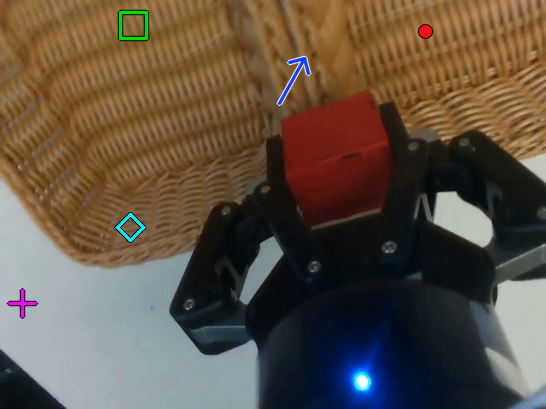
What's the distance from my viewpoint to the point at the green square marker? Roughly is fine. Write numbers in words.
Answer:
three hundred twenty-five millimetres
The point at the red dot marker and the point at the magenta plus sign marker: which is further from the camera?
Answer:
the point at the magenta plus sign marker
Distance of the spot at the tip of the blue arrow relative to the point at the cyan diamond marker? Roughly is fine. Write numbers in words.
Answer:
one hundred eighty-two millimetres
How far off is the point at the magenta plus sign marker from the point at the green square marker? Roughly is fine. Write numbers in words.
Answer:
three hundred three millimetres
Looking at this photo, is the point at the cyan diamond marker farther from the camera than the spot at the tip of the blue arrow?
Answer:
yes
